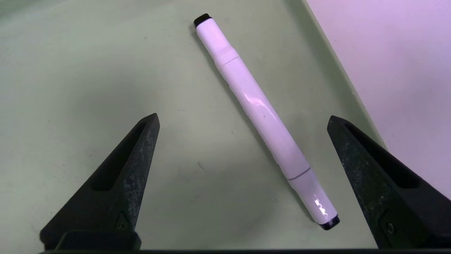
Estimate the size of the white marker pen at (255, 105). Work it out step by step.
Actual size ≈ 15.1 cm
Edges: (200, 16), (332, 227)
Size in the image = √((332 - 200)² + (227 - 16)²) = 249 px
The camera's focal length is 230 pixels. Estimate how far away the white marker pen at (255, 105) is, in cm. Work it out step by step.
Depth = focal length × actual size / size in the image = 230 × 15.1 / 249 = 13.9 cm
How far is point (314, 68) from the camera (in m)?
0.155
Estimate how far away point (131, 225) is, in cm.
8.3
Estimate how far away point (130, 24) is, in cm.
15.6
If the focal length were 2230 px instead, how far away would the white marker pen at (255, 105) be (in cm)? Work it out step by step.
Depth = focal length × actual size / size in the image = 2230 × 15.1 / 249 = 135.2 cm
